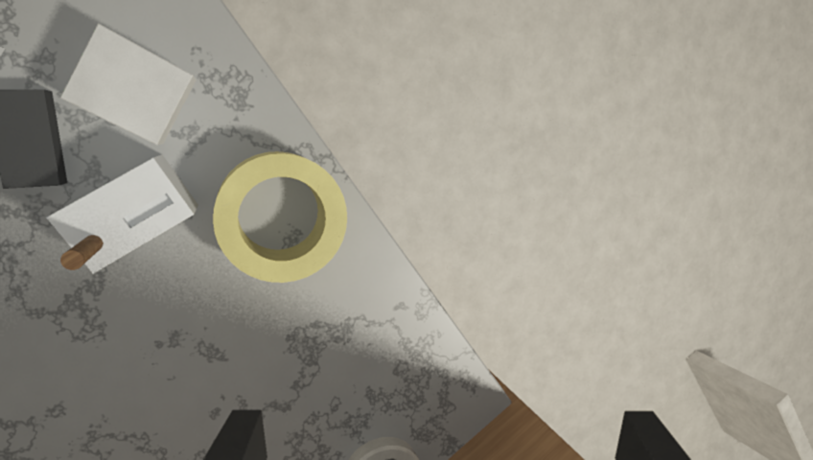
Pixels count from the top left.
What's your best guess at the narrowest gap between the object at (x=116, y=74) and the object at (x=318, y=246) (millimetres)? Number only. 59
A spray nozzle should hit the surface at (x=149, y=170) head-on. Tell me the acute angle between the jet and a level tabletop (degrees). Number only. 90
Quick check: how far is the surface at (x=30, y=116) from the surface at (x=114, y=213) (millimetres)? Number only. 101
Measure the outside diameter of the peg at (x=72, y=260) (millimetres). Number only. 14
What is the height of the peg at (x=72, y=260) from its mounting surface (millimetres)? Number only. 56
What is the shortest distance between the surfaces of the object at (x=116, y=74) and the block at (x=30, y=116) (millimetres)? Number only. 16
